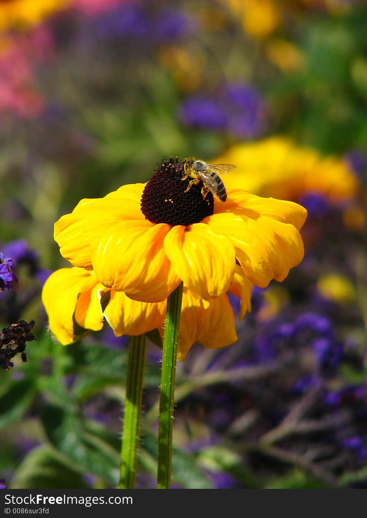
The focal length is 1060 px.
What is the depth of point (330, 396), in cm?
35.5
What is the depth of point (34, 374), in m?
0.332
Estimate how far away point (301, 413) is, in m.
0.360
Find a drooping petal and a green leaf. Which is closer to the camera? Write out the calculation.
Drooping petal: at (261, 245), depth: about 23.9 cm
Green leaf: at (80, 444), depth: about 31.4 cm
Depths: 23.9 < 31.4
Closer: drooping petal
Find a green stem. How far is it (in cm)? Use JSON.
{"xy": [167, 388], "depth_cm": 24.1}
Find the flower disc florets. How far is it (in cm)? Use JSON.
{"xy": [174, 197], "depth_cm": 25.1}
